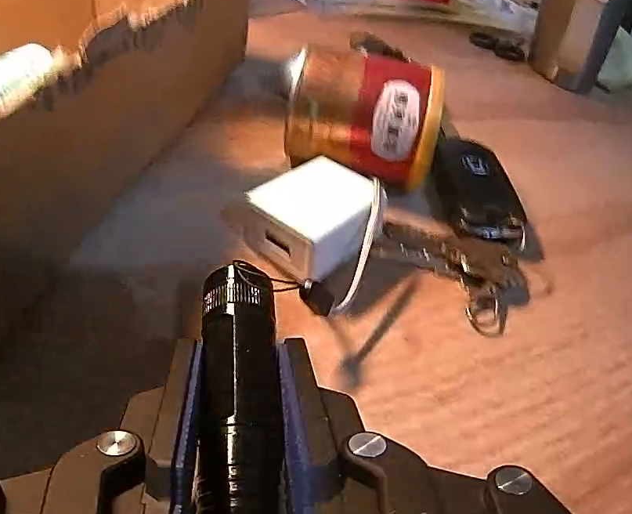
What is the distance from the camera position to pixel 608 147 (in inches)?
12.48

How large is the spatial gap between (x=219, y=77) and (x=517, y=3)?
440 mm

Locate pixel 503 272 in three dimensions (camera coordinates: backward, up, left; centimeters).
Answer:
(-18.2, -0.7, -7.5)

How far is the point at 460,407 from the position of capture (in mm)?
145

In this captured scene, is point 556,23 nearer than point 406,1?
Yes

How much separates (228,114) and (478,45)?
30.5 centimetres

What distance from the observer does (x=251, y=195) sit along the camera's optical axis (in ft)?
0.548

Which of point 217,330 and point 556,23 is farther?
point 556,23

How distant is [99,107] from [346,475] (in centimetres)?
12.0

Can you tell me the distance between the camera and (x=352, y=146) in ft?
0.635

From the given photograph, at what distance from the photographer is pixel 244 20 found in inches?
9.95

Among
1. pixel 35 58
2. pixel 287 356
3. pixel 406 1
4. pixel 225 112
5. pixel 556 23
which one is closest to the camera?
pixel 287 356

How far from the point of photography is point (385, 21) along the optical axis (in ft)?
1.382

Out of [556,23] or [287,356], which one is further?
[556,23]

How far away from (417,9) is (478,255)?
390 mm

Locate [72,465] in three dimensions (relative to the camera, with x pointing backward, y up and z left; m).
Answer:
(-0.067, -0.035, 0.039)

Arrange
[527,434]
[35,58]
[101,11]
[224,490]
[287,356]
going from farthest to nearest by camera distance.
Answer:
1. [101,11]
2. [35,58]
3. [527,434]
4. [287,356]
5. [224,490]

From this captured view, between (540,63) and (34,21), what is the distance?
1.367ft

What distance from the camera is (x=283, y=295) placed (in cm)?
16.5

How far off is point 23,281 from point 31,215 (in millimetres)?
21

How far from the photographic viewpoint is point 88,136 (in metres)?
0.131

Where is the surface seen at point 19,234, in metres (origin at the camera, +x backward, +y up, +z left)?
(-0.111, 0.005, 0.078)

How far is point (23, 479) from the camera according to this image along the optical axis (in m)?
0.065
